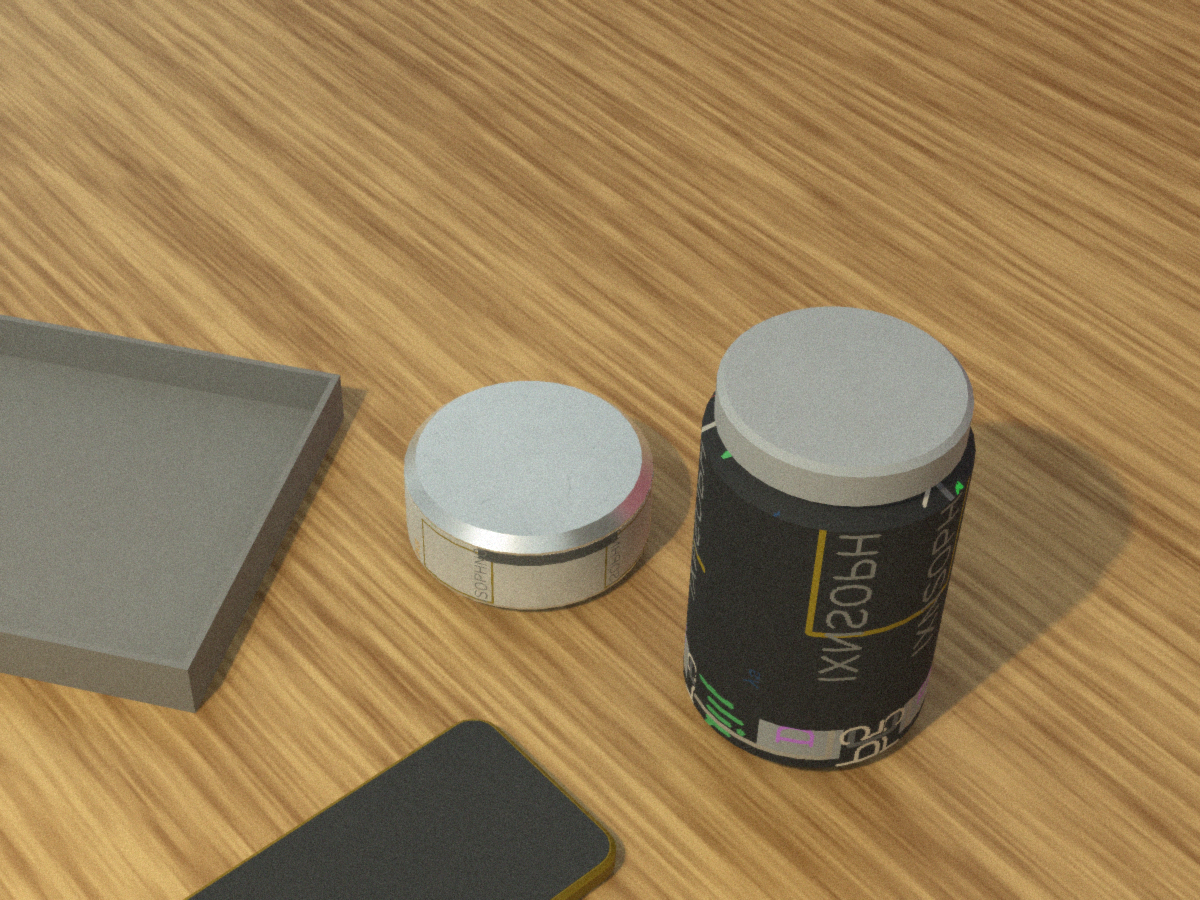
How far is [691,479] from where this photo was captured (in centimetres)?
71.1

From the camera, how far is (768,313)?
782mm

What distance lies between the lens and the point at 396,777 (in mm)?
601

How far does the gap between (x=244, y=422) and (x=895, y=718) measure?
0.878ft

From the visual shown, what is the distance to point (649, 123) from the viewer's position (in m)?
0.88

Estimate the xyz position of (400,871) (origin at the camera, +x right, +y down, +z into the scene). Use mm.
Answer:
(-58, 123, 576)

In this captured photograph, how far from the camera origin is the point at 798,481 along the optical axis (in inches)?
21.04

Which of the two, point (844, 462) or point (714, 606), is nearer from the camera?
point (844, 462)

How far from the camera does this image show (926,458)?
53.3cm

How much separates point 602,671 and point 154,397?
210mm

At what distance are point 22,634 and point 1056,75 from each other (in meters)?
0.54

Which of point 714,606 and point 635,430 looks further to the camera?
point 635,430

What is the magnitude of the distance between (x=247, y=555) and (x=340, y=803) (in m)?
0.10

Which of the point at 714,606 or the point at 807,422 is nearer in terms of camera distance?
the point at 807,422

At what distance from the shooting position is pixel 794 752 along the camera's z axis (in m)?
0.60

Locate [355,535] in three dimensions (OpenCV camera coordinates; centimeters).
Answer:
(-8.5, 3.0, 68.7)

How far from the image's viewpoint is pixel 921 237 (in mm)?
821
